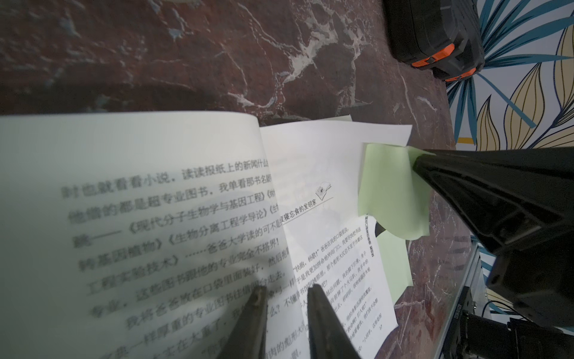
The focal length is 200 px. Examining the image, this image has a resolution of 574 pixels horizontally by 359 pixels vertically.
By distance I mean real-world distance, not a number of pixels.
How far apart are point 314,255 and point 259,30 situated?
0.168 metres

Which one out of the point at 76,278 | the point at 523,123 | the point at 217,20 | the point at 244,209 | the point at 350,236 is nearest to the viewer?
the point at 76,278

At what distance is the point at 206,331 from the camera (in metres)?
0.080

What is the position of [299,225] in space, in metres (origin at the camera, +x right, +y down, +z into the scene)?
(0.010, 0.032, 0.145)

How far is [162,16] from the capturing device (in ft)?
0.374

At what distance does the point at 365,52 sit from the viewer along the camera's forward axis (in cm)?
26.7

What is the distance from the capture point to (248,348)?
0.198ft

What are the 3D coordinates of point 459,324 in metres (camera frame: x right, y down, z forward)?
(0.328, 0.258, 0.379)

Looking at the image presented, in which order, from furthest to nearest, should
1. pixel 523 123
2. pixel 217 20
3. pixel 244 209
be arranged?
1. pixel 523 123
2. pixel 217 20
3. pixel 244 209

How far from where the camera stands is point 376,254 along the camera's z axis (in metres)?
0.208

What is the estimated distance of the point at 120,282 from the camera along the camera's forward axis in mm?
66

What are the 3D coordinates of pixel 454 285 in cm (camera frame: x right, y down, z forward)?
(35.4, 21.1, 42.2)

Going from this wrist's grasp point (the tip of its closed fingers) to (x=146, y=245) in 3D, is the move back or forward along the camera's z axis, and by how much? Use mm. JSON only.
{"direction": "back", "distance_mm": 24}

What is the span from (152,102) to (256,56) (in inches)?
3.29

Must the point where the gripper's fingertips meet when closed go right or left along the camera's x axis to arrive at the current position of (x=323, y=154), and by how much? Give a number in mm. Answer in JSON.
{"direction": "right", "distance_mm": 31}

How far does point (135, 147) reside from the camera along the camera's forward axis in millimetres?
72

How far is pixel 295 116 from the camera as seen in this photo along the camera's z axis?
17.4 cm

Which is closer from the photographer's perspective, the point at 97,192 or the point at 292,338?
the point at 97,192

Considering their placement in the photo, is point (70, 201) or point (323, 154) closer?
point (70, 201)

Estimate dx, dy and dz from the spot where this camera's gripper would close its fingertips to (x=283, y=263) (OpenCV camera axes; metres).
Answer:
(-0.001, -0.008, 0.011)

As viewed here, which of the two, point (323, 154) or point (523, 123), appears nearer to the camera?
point (323, 154)

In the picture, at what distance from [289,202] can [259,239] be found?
4.7 cm

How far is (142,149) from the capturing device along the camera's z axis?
0.073m

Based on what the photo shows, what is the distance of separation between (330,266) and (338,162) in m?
0.082

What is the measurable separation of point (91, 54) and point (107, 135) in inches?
2.22

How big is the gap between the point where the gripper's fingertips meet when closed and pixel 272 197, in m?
0.043

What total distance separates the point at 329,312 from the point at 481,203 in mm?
151
